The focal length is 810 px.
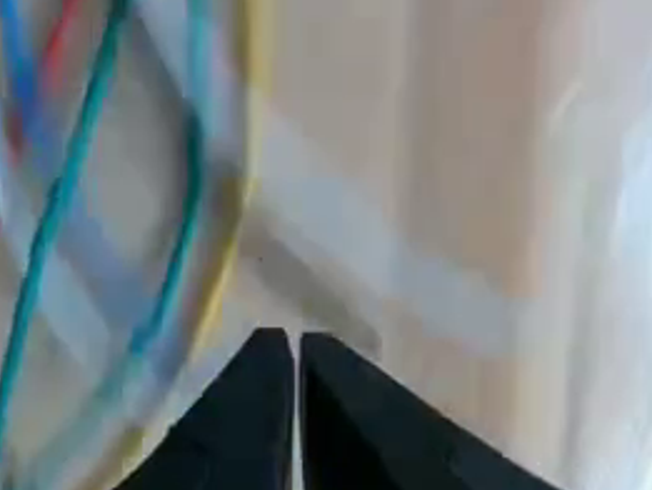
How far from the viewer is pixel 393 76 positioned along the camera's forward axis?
0.483ft

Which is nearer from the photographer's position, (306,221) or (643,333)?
(306,221)

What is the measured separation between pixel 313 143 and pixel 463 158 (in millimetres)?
31

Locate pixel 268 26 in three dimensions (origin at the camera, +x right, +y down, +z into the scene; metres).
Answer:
(-0.010, -0.037, 0.136)

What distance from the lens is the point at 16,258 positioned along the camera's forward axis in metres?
0.130

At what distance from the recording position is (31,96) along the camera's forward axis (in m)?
0.124

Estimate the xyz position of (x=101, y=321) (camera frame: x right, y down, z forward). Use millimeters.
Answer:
(-40, 13, 139)

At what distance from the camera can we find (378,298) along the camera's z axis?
6.25 inches

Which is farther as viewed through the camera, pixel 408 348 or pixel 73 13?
pixel 408 348

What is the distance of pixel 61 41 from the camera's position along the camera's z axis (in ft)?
0.406

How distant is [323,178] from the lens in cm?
14.8

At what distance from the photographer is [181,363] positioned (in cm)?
14.7

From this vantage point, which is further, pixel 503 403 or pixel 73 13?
pixel 503 403

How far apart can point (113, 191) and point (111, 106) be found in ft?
0.047

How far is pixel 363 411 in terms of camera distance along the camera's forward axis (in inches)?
3.19

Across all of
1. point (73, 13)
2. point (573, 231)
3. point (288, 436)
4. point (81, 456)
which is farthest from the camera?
point (573, 231)

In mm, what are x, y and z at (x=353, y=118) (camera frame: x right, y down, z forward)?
(4, -23, 147)

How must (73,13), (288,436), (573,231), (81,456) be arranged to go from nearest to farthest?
(288,436) < (73,13) < (81,456) < (573,231)

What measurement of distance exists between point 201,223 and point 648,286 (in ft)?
0.328

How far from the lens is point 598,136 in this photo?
167mm

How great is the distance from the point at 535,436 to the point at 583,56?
8.0 centimetres

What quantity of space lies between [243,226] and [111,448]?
48 mm
